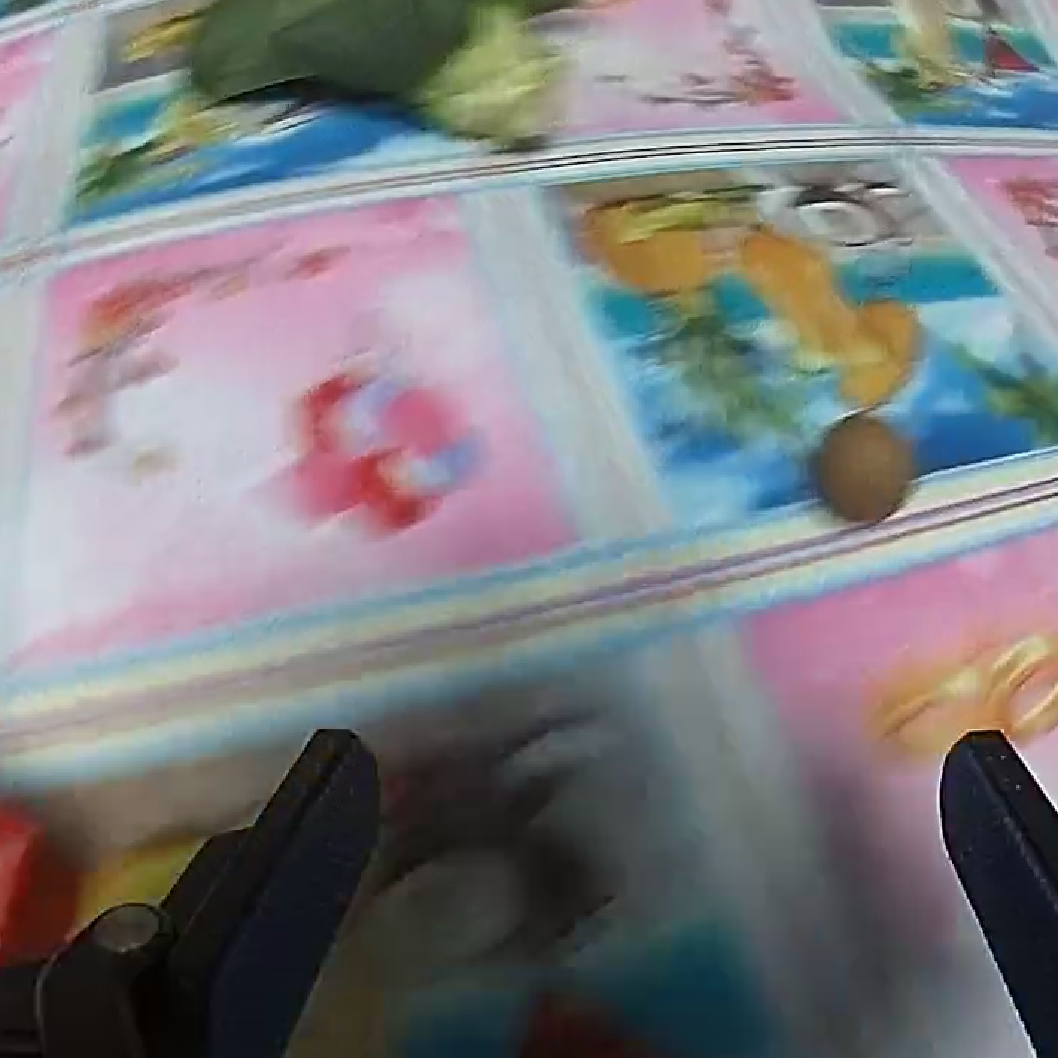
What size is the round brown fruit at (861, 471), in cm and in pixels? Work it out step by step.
Actual size ≈ 2.0 cm
Edges: (835, 511), (892, 426)
Apparent size = sqrt((892 - 835)^2 + (511 - 426)^2) = 102 px
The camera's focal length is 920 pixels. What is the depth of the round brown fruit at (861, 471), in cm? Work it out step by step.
Distance from the camera = focal length * actual size / apparent size = 920 * 2.0 / 102 = 18.0 cm
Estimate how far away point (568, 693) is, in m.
0.154
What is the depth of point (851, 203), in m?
0.259
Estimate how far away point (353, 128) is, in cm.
25.3
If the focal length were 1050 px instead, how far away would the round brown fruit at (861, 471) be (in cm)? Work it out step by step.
Distance from the camera = focal length * actual size / apparent size = 1050 * 2.0 / 102 = 20.6 cm
